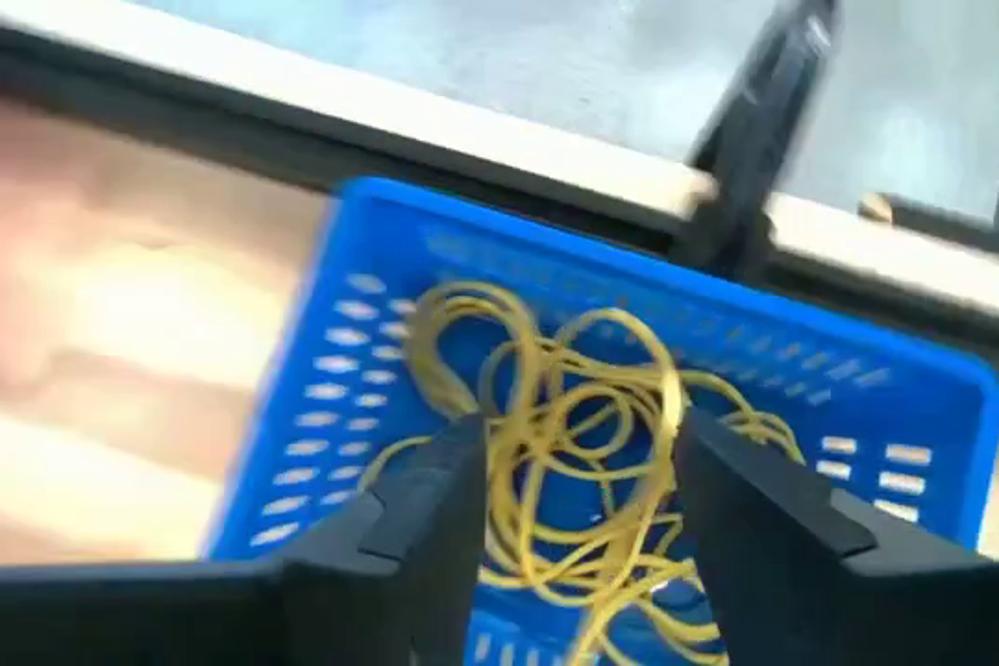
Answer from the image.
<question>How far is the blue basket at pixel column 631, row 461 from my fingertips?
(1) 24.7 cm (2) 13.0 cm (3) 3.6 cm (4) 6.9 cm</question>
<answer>(4)</answer>
